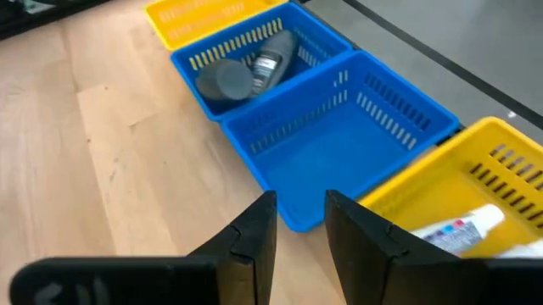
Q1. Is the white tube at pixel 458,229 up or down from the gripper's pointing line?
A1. Down.

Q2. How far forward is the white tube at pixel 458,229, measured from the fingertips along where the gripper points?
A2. 6.9 cm.

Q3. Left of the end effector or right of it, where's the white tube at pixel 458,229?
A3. Right.

